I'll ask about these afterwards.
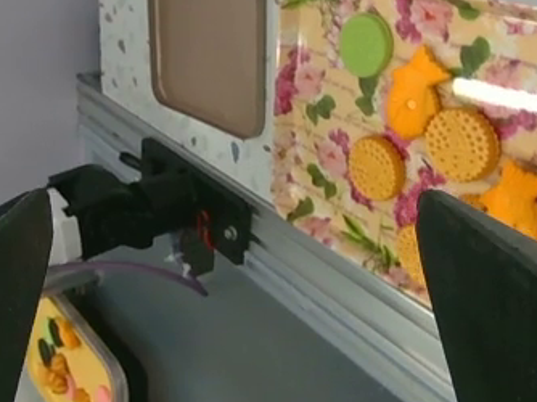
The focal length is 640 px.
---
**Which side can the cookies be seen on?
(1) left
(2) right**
(2)

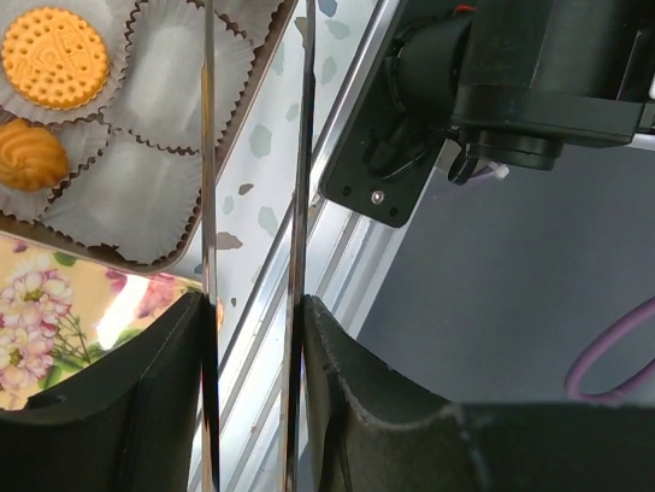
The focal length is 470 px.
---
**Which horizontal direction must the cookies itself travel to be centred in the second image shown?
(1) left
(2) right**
(2)

